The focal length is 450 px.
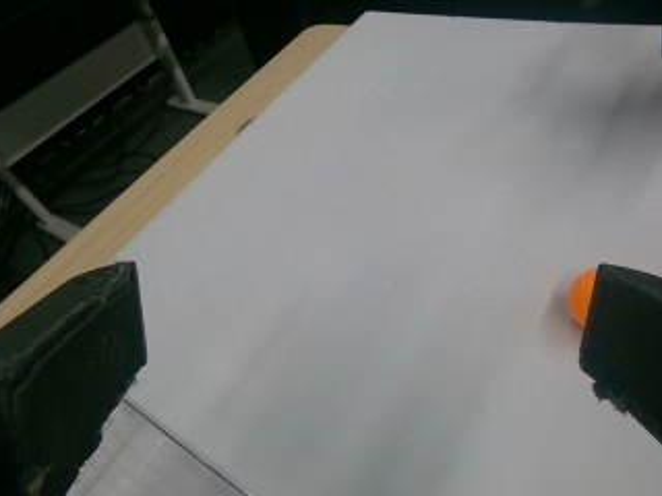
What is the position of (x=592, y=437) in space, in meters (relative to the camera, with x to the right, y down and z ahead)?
(0.142, 0.102, 0.244)

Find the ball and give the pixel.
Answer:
(582, 298)

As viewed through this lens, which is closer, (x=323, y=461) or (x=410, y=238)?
(x=323, y=461)

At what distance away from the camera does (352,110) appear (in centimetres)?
48.6

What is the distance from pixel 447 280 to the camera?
325mm

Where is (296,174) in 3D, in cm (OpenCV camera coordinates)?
(-3.3, -7.1, 43.7)

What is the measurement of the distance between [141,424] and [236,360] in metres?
0.07

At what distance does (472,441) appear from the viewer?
0.835ft

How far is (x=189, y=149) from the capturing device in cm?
53.7

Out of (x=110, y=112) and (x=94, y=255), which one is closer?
(x=94, y=255)

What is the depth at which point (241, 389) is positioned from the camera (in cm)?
30.4

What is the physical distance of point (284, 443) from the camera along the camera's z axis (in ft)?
0.90

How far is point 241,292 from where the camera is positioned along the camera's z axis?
1.176 ft

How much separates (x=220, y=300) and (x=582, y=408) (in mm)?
257

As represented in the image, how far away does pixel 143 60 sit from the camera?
1.82 m

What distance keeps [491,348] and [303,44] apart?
0.53 m

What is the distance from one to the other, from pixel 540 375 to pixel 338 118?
0.32 meters

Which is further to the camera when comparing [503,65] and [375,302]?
[503,65]
